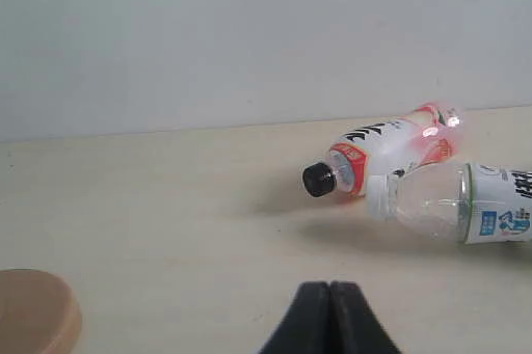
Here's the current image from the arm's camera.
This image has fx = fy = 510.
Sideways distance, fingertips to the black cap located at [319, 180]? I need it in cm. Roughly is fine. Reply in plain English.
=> The lateral move that lines the hand up with the black cap located at [319, 180] is 1 cm to the left.
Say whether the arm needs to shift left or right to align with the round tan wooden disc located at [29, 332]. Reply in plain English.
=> The round tan wooden disc located at [29, 332] is positioned to the gripper's left.
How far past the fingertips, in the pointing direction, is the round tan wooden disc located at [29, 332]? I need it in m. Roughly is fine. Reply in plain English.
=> In the pointing direction, the distance still to close between the jaws and the round tan wooden disc located at [29, 332] is 0.19 m.
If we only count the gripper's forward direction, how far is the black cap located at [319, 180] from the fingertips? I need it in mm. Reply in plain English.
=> For the fingertips to be even with the black cap located at [319, 180], the arm must advance 345 mm.
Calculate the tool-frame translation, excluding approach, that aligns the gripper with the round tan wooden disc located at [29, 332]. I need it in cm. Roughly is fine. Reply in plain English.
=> To center the round tan wooden disc located at [29, 332] on the tool axis, the gripper moves 20 cm to the left and 15 cm down.
